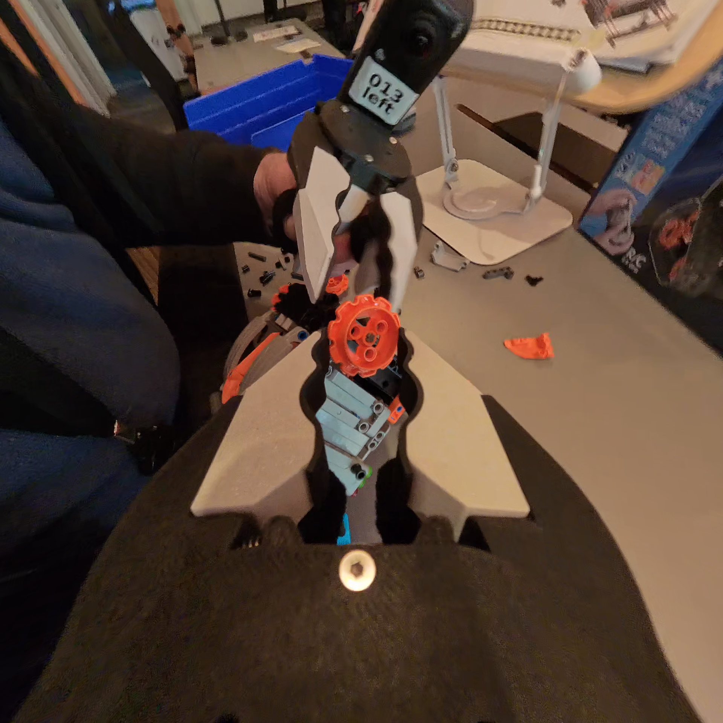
Of the blue bin at x=266, y=102 and the toy box at x=673, y=203, the camera is closer to the toy box.
The distance of the blue bin at x=266, y=102 from the toy box at x=673, y=203 is about 64 centimeters.
The camera sees the point at x=411, y=43 at a depth of 17 centimeters.
Looking at the orange gear at x=364, y=340 and the point at x=258, y=17, what sits nearer the lens is the orange gear at x=364, y=340.
Out of the point at x=71, y=23 and the point at x=520, y=356, the one further from the camera is the point at x=71, y=23.
The image puts the point at x=546, y=271 at a depth of 36 centimeters.
The z-distance from the camera to the point at x=63, y=504 is 14 centimeters.
